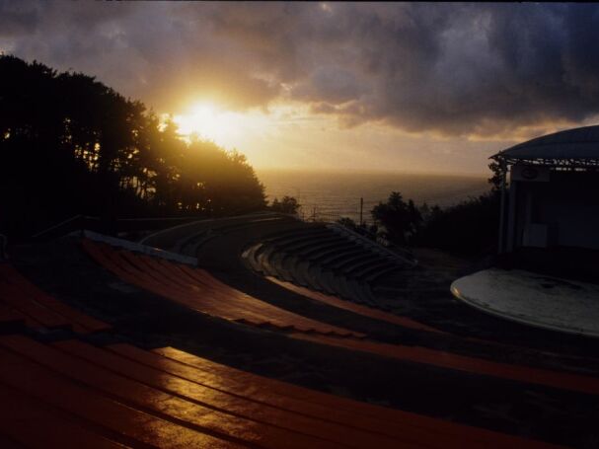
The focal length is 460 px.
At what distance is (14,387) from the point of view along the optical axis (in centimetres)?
357

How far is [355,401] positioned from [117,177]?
2891cm

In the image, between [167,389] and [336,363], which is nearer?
[167,389]

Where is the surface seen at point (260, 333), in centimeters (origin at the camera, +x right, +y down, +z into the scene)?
(-54, 150, 634)

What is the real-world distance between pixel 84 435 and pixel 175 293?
21.3 ft

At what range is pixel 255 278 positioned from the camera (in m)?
13.1

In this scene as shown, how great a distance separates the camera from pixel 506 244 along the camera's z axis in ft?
74.4

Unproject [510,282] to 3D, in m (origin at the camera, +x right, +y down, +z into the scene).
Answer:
(8.03, 2.22, 17.36)

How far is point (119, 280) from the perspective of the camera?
9301 millimetres

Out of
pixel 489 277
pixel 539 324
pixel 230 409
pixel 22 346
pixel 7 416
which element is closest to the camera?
pixel 7 416

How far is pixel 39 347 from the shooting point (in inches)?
181

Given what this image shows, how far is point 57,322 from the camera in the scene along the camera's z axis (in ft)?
19.0

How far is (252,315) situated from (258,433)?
17.3ft

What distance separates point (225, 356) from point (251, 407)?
162 cm

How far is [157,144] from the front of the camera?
33649mm

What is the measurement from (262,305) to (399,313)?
19.4ft

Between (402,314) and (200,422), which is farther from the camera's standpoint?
(402,314)

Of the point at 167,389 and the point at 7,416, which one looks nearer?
the point at 7,416

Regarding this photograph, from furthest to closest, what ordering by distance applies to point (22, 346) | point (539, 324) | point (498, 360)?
point (539, 324) → point (498, 360) → point (22, 346)

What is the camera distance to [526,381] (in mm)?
4841

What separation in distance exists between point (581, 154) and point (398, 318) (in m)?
12.6

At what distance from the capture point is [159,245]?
16.3m

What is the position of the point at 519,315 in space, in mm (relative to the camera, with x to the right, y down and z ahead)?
(6441, 2659, 13364)
